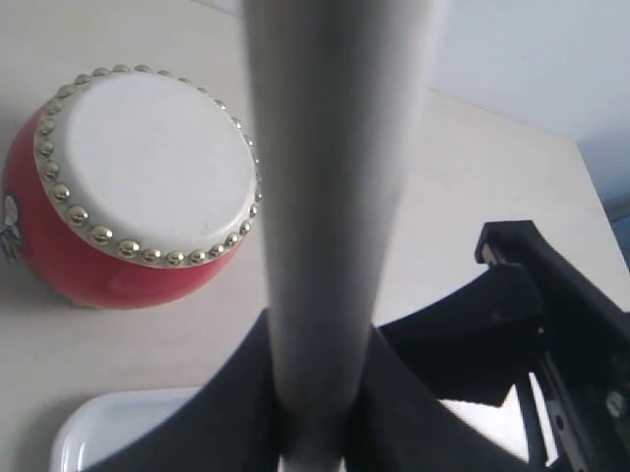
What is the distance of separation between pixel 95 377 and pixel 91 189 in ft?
0.44

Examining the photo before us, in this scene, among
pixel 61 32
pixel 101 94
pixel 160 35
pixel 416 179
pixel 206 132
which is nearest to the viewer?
pixel 101 94

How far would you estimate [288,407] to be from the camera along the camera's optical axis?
0.08m

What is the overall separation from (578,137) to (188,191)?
871mm

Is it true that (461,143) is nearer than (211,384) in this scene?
No

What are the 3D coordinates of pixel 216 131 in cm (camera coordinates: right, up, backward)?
(-5.9, 5.0, -29.4)

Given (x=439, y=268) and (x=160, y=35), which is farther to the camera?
(x=439, y=268)

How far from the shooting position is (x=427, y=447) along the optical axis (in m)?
0.06

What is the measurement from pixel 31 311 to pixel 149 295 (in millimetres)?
82

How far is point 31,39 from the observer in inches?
14.55

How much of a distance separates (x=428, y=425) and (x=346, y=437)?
1.03 inches

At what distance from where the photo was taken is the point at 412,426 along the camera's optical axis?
2.74 inches

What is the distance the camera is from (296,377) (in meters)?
0.08

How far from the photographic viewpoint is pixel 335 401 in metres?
0.08

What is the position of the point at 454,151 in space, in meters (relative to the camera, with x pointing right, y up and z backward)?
(0.194, 0.085, -0.667)

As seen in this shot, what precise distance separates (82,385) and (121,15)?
312mm

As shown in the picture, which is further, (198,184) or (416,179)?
(416,179)

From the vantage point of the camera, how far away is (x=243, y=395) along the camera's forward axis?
3.02 inches

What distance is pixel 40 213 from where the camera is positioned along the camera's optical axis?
0.785ft

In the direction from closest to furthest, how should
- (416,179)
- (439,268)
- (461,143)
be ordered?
(439,268) → (416,179) → (461,143)

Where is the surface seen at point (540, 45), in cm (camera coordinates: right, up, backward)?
(30.2, 22.3, -64.9)

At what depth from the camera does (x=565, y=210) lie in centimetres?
79.5

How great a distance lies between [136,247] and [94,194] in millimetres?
32
